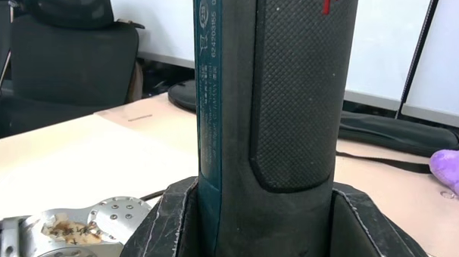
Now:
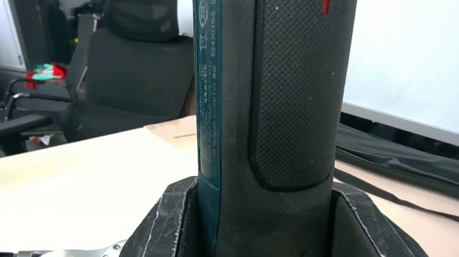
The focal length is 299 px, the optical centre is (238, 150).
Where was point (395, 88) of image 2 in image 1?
hidden
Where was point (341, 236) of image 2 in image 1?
on the gripper
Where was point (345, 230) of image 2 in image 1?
on the gripper
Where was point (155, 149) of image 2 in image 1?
[111, 132]
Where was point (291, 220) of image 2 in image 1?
on the gripper
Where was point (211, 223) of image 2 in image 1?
on the gripper
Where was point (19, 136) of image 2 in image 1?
out of view
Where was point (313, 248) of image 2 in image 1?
on the gripper
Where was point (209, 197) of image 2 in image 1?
on the gripper
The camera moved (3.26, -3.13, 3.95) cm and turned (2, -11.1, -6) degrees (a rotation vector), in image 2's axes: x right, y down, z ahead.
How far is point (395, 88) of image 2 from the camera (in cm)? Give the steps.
Same point in image 1: hidden, so can't triangulate
Estimated depth ≈ 81.7 cm
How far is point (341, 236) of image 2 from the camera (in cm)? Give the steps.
Same point in image 1: it moves with the camera, so can't triangulate
Estimated depth ≈ 7.4 cm
